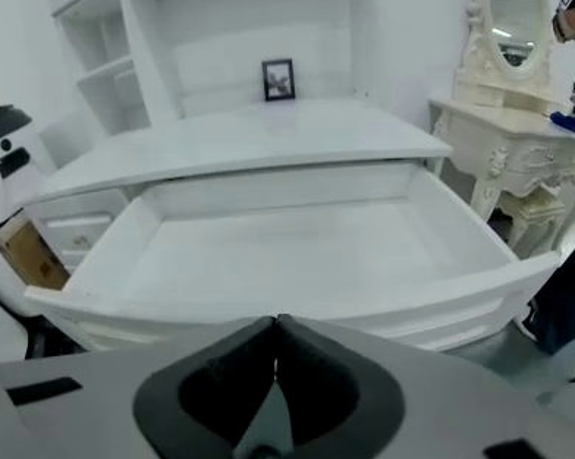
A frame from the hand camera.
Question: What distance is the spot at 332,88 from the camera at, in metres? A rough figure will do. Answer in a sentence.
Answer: The spot at 332,88 lies at roughly 0.79 metres from the camera.

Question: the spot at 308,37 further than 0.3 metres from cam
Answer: yes

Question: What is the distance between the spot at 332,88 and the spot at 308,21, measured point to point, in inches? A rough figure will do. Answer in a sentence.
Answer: From the spot at 332,88 to the spot at 308,21 it is 11 inches.

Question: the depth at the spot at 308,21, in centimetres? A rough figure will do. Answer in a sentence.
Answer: The spot at 308,21 appears at a camera distance of 63 centimetres.

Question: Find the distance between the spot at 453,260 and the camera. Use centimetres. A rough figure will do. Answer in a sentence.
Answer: The camera is separated from the spot at 453,260 by 31 centimetres.

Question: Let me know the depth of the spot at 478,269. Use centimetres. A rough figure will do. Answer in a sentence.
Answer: The spot at 478,269 sits 26 centimetres from the camera.

